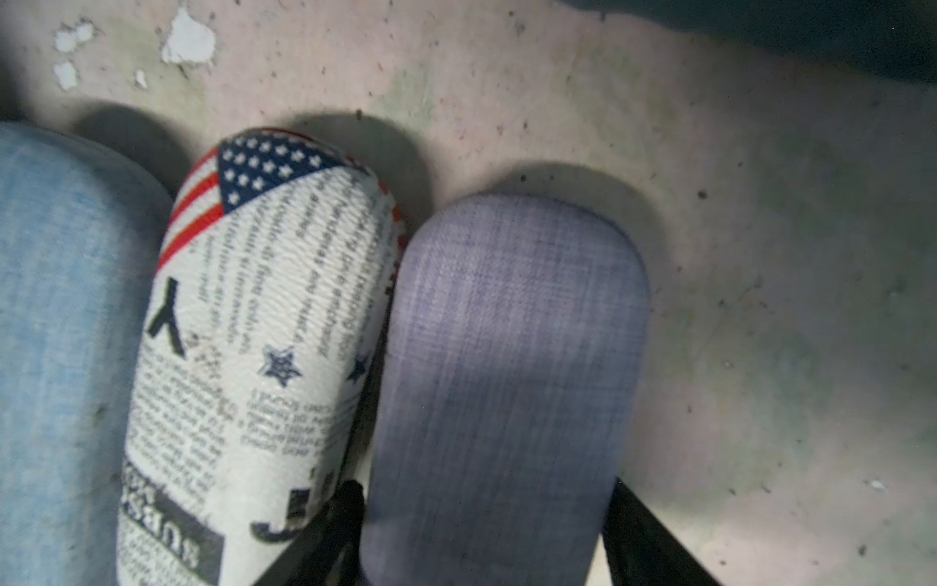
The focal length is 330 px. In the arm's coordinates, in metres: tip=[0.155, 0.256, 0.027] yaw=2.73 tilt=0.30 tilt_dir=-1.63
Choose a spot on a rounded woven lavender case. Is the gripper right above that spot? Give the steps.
Rounded woven lavender case: pixel (506, 355)
Spot straight below the gripper: (477, 453)
Gap right in the image ≈ 0.009 m
Gap up in the image ≈ 0.043 m
Image right, in the arm's axes = (cos(yaw), sin(yaw)) = (cos(2.73), sin(2.73)) = (-0.916, 0.400)
Image up, in the arm's axes = (-sin(yaw), cos(yaw)) = (-0.400, -0.916)
Move = gap right * image right + gap up * image up = 0.009 * (-0.916, 0.400) + 0.043 * (-0.400, -0.916) = (-0.025, -0.036) m
Target = tip + move = (0.155, 0.256) + (-0.025, -0.036) = (0.130, 0.220) m
Length of the move = sqrt((-0.025)^2 + (-0.036)^2) = 0.044 m
Lined up (within 0.02 m)? 0.044 >= 0.02, so no
